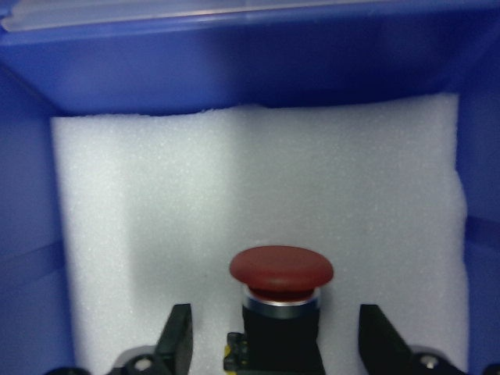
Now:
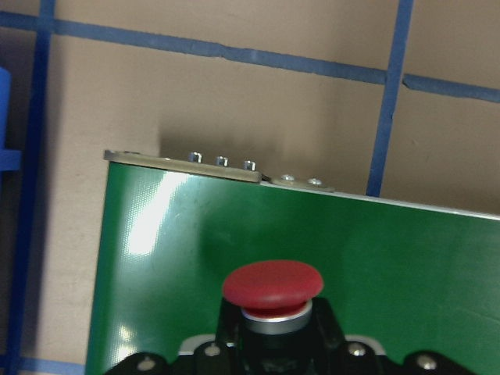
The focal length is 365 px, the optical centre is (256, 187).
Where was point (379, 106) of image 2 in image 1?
out of view
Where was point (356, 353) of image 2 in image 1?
on the gripper
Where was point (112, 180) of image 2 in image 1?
out of view
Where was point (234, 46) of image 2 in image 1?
out of view
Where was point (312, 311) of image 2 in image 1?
on the gripper
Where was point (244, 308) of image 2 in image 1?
moved
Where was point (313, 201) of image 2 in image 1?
out of view
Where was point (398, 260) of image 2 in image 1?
out of view
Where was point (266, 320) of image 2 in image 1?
moved
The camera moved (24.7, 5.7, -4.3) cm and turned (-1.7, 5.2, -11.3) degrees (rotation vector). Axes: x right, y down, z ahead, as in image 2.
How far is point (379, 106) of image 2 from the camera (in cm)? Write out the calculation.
Same point in image 1: out of view, so can't triangulate
Estimated depth ≈ 26.3 cm
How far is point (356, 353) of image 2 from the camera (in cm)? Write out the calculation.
Same point in image 1: it moves with the camera, so can't triangulate
Estimated depth ≈ 11.2 cm
